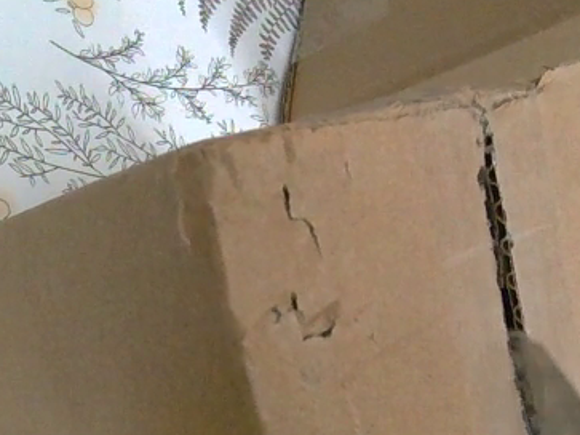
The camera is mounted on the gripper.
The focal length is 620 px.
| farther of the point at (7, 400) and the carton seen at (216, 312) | point at (7, 400) |
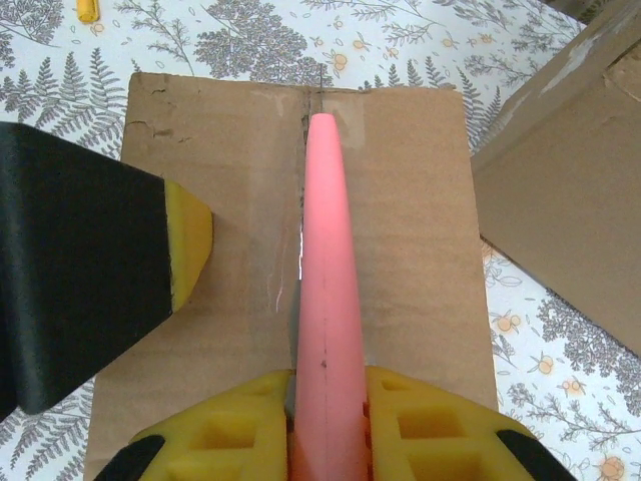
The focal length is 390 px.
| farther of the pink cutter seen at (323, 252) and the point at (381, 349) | point at (381, 349) |
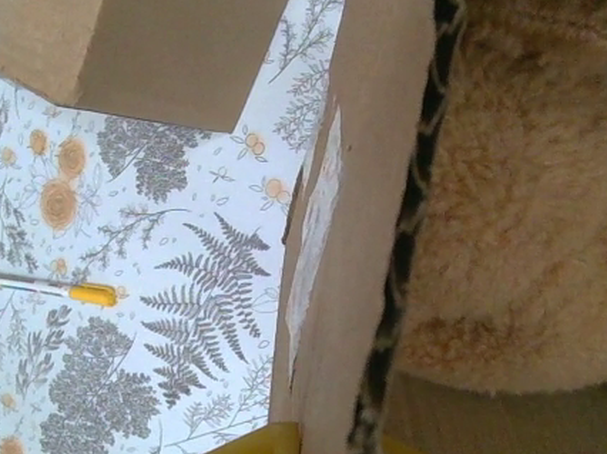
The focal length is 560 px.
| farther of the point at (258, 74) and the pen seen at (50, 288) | pen seen at (50, 288) |
